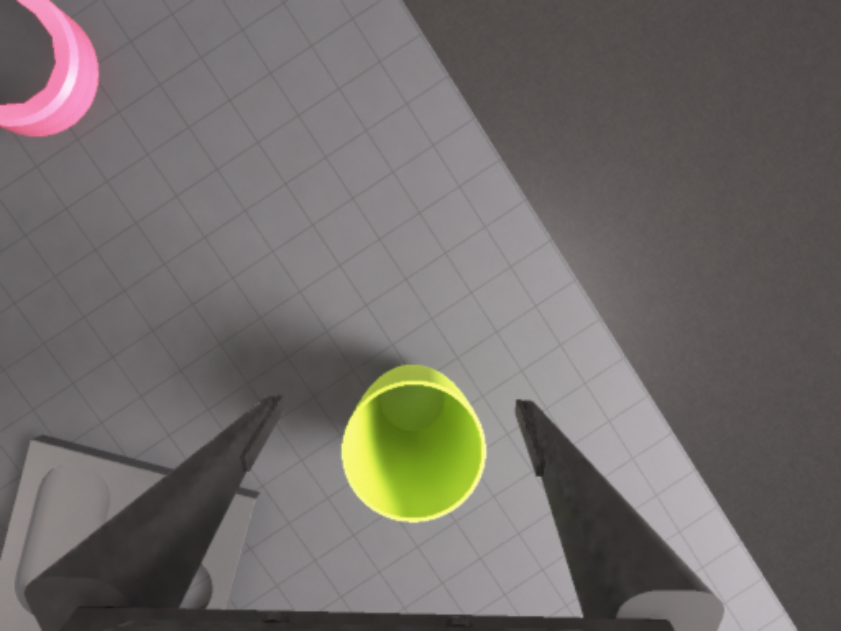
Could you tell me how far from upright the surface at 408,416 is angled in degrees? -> 90°.
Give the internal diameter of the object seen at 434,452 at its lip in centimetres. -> 6.7 cm.
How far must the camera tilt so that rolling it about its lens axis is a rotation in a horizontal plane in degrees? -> 3°.
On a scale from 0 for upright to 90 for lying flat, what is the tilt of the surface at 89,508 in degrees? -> 90°.
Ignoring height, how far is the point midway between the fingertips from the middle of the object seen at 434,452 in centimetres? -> 3.3 cm.
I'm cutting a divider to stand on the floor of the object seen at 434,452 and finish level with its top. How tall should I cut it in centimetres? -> 9.8 cm.
